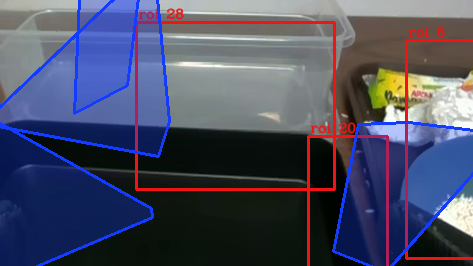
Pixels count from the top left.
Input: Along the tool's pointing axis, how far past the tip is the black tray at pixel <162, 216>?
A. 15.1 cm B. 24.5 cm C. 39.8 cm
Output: A. 15.1 cm
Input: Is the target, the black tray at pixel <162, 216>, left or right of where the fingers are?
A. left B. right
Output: A. left
